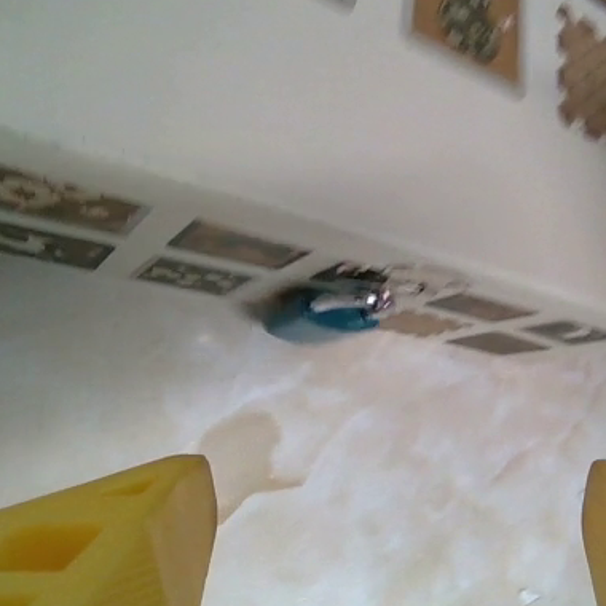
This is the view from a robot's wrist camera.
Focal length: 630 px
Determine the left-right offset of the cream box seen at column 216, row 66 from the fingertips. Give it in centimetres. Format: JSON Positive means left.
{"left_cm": 3.2}
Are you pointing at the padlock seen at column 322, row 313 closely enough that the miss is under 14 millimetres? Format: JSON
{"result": false}
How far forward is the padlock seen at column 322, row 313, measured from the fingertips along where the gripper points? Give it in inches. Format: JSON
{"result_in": 3.0}
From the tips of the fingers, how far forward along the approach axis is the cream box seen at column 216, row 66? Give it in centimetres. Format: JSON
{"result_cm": 4.3}
